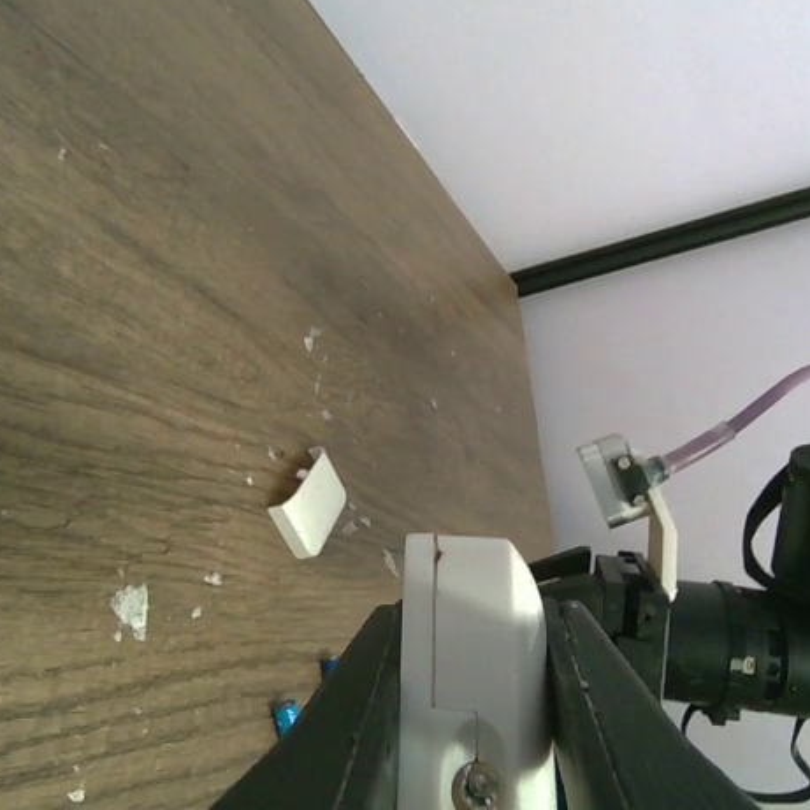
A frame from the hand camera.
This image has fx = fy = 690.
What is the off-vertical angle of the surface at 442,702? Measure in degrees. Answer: 17
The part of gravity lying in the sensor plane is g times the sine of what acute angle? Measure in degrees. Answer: 66
